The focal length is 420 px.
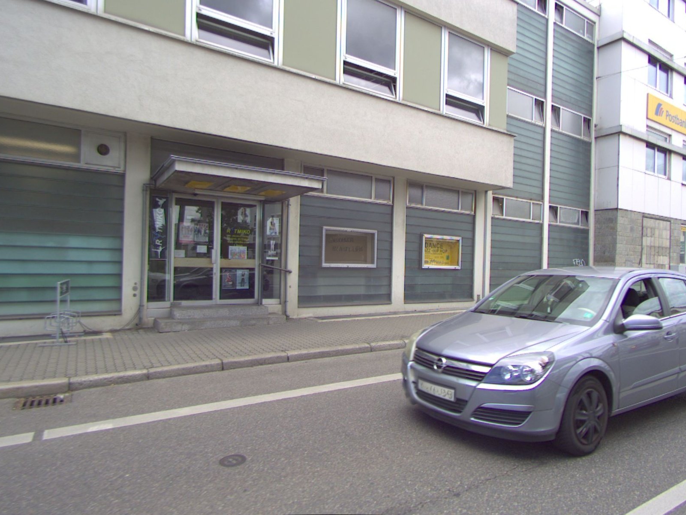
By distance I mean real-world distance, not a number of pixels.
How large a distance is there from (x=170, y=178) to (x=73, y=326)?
3187 mm

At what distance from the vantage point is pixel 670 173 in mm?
19642

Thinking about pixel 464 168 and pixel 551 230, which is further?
pixel 551 230

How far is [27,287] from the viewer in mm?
7362

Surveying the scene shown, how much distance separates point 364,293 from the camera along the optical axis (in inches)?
449

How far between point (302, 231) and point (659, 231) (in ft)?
57.2

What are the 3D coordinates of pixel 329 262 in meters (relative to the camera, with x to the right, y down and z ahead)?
(-0.33, 0.11, 10.73)

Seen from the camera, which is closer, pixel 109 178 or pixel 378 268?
pixel 109 178

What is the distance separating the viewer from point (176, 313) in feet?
27.4

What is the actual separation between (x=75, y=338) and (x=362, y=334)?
501 cm

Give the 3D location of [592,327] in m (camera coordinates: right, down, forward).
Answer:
(2.24, 0.61, 3.83)

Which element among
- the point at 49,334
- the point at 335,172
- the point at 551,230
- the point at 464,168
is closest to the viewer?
the point at 49,334

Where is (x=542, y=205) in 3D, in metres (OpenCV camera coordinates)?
(7.34, -1.83, 15.70)

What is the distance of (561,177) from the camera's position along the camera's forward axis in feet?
54.3

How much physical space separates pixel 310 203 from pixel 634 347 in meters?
7.72

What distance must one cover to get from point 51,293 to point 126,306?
4.12ft

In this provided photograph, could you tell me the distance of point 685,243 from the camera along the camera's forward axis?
20.7 m

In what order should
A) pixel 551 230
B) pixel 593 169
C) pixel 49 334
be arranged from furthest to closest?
1. pixel 593 169
2. pixel 551 230
3. pixel 49 334

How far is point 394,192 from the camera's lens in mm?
11858

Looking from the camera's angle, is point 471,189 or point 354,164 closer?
point 354,164

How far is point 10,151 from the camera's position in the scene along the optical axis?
23.7 ft

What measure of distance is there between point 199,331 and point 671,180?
2184cm

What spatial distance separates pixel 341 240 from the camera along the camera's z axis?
11310 mm
